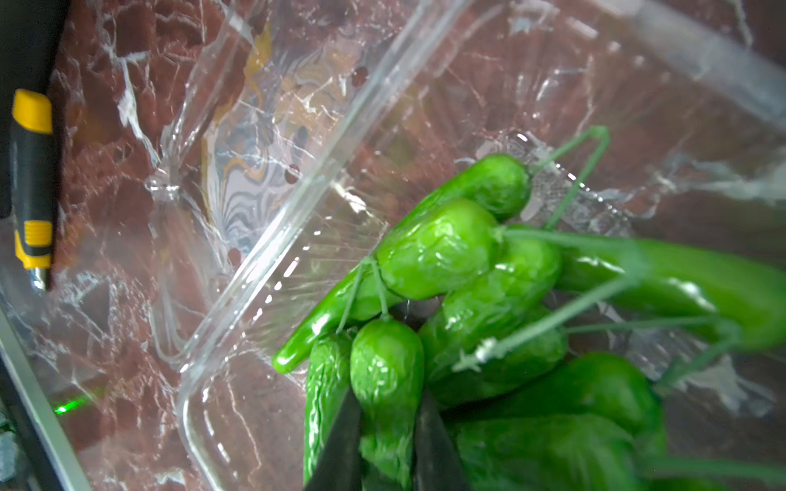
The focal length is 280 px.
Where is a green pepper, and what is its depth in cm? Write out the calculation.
Location: (386, 359)
Edges: (360, 403), (419, 403)
Apparent span = 419 - 360 = 59 px
Actual span: about 1.6 cm
Depth = focal length * actual span / apparent span = 280 * 1.6 / 59 = 7.6 cm
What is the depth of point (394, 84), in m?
0.130
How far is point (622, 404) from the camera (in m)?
0.070
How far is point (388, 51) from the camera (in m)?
0.131
